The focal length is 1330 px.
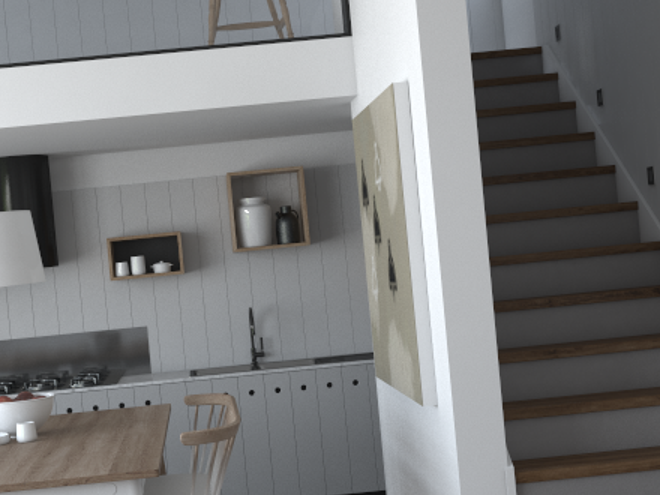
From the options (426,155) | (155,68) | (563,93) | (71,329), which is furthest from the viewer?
(71,329)

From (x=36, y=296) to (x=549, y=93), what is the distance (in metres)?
3.33

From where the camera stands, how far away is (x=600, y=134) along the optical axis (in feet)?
21.9

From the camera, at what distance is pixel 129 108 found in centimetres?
636

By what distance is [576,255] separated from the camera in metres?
5.89

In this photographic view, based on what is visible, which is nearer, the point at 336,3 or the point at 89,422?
the point at 89,422

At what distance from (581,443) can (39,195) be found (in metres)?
4.00

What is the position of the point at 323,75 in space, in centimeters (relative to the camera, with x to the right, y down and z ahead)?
(-4, -83, 645)

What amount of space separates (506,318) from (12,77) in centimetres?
262

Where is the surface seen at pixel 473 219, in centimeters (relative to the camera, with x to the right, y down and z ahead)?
(50, -10, 472)

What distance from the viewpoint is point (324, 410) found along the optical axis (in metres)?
7.77

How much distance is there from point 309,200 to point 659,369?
3.40m

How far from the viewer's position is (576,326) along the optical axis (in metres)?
5.62

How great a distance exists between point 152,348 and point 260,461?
42.0 inches

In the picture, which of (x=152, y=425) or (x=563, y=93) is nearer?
(x=152, y=425)

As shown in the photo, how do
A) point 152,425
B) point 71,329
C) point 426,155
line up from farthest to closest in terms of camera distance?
point 71,329 → point 152,425 → point 426,155

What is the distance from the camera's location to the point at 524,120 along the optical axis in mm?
7011

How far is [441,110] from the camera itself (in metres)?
4.71

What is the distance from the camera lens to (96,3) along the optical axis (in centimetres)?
642

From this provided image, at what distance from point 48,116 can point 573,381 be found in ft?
9.11

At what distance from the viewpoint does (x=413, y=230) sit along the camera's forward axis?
501 centimetres

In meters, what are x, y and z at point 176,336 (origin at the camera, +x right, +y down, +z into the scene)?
(-0.96, 0.56, 8.25)

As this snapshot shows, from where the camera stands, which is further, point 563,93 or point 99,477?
point 563,93
